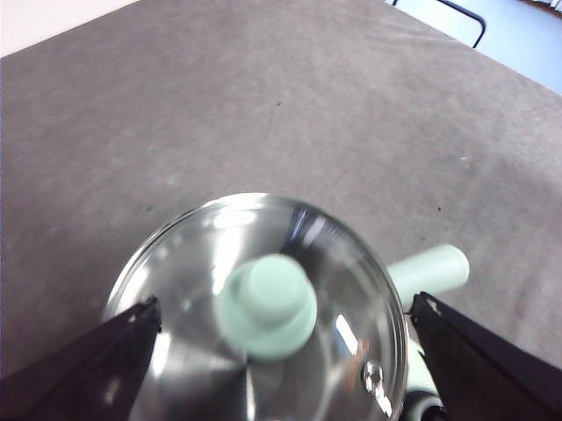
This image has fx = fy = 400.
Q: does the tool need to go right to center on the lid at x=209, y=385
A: no
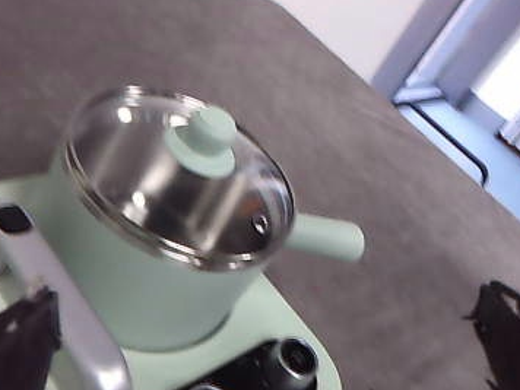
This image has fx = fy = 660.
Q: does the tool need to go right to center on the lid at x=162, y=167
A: no
